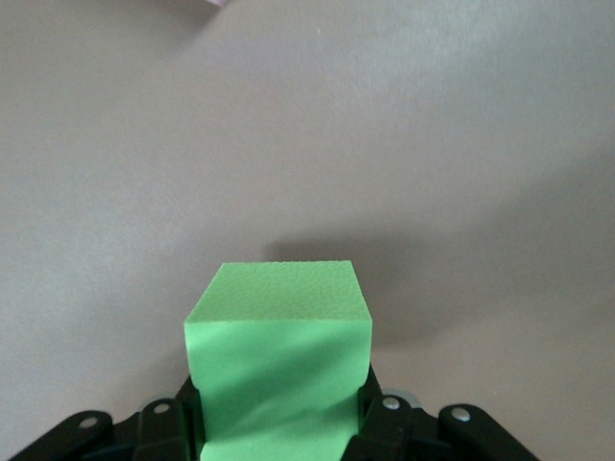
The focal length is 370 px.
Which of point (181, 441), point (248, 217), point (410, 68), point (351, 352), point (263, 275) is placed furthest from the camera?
point (248, 217)

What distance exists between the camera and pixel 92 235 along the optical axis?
202 millimetres

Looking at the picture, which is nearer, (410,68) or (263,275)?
(263,275)

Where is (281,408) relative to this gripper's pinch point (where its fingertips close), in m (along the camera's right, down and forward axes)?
(0.002, -0.004, -0.047)

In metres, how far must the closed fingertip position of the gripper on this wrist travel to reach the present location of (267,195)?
0.083

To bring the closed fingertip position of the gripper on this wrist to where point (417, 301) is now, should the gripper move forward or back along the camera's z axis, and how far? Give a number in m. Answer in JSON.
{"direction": "forward", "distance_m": 0.030}

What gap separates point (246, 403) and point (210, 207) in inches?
4.20

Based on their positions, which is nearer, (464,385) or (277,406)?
(277,406)

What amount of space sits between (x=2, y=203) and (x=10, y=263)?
3.5 centimetres

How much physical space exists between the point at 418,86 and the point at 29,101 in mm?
197

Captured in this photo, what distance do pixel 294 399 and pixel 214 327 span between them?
0.112 feet

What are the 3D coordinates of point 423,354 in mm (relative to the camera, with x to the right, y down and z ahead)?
(61, 66, 199)

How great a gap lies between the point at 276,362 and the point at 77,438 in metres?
0.056

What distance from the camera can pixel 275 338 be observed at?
0.365 ft

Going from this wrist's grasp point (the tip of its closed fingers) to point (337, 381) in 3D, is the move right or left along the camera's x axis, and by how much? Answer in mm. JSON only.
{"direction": "right", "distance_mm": 19}

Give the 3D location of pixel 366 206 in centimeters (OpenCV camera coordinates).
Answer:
(2.8, -1.3, 18.7)

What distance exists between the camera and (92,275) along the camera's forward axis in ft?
0.679

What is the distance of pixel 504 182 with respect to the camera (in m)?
0.179

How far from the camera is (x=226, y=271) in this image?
0.487ft

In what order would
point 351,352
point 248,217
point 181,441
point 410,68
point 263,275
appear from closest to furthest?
1. point 181,441
2. point 351,352
3. point 263,275
4. point 410,68
5. point 248,217

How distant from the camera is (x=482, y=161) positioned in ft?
0.584

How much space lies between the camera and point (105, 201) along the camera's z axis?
19.8cm

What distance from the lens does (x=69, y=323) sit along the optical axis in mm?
214

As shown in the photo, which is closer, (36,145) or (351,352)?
(351,352)

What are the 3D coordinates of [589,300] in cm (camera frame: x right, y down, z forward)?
(14.1, 3.4, 18.6)

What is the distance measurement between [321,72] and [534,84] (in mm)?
99

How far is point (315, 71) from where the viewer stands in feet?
0.579
